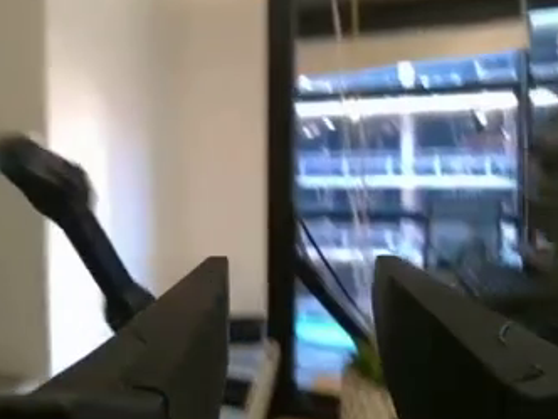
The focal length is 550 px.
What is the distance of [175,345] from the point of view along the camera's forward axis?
0.07m

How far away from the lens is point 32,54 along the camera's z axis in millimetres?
1263

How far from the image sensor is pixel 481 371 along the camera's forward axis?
0.07 metres

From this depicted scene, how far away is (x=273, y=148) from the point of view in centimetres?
75.6

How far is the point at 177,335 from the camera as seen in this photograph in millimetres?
73

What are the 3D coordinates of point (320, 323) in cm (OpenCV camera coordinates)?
(5.7, 16.0, 78.1)

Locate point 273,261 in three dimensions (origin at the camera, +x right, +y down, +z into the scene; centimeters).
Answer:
(-0.9, 7.2, 77.0)

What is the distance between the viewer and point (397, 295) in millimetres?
90

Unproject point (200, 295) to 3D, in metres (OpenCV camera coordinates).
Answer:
(-0.013, 0.014, 0.087)

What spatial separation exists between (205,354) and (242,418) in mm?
711

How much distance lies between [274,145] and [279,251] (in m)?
0.15

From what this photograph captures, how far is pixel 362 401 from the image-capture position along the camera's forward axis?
1.978ft

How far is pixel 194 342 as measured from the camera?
0.07m

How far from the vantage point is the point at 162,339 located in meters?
0.07
